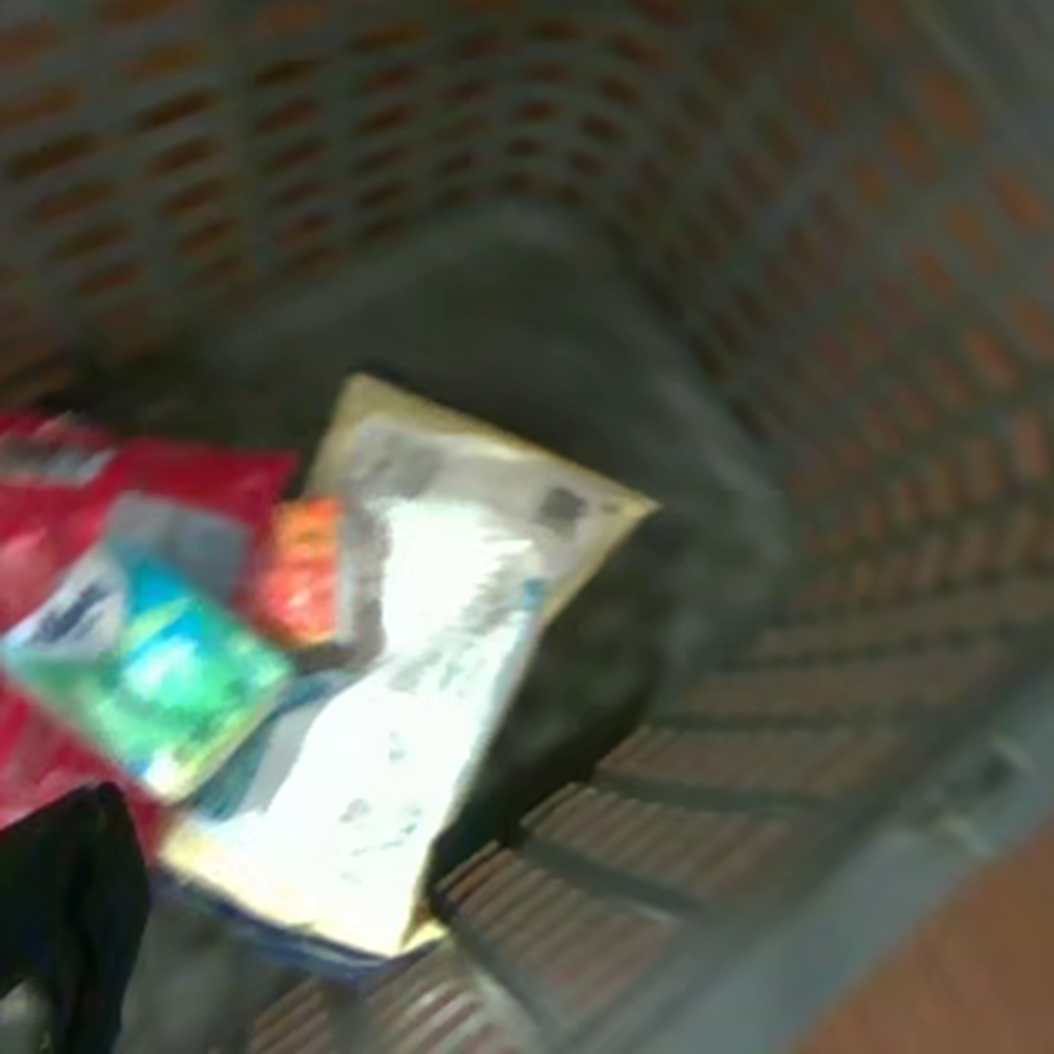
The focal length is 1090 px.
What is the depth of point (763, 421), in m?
0.477
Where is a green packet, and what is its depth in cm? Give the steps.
Pixel: (129, 652)
Edge pixels: (53, 595), (240, 742)
Size in the image = sqrt((240 - 53)^2 + (742 - 595)^2) = 238 px
True size: about 7.6 cm
Depth = focal length * true size / size in the image = 1090 * 7.6 / 238 = 34.8 cm
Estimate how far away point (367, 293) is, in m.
0.469
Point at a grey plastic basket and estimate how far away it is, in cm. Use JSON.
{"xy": [642, 142], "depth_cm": 43.8}
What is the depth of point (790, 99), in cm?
37.3
